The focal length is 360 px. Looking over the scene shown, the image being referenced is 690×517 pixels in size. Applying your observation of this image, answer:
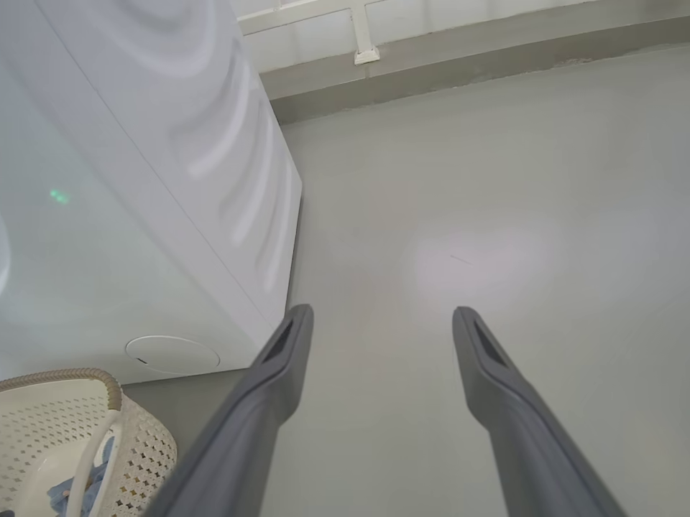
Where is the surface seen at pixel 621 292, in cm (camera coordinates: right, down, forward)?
(33.4, 4.2, 39.9)

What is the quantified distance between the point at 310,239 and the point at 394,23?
0.715 meters

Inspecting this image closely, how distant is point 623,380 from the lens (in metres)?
0.340

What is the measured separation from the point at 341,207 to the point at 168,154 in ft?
1.208

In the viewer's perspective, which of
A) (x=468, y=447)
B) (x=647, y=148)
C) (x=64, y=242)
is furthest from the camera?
(x=647, y=148)

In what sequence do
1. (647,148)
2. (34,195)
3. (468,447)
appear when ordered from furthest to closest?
(647,148) → (468,447) → (34,195)

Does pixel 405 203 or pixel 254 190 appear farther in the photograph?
pixel 405 203

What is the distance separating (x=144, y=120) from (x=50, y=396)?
34.1 cm

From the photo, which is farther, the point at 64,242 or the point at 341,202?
the point at 341,202

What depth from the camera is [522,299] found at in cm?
43.1

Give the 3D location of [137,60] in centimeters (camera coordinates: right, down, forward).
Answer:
(-17.0, -16.2, 29.3)

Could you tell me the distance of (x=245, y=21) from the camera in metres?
0.815

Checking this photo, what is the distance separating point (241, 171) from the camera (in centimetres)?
44.6

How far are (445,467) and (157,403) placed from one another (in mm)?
380

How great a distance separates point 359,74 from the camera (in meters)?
0.858

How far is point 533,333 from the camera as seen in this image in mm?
400

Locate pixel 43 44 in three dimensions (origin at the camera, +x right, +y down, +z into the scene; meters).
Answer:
(-0.183, -0.130, 0.215)

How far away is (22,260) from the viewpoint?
1.000 ft

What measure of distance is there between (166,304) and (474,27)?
1.011 m

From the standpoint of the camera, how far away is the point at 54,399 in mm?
416

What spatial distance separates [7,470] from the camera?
17.59 inches

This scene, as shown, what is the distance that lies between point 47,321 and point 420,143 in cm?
65.5

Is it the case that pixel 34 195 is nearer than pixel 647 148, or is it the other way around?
pixel 34 195
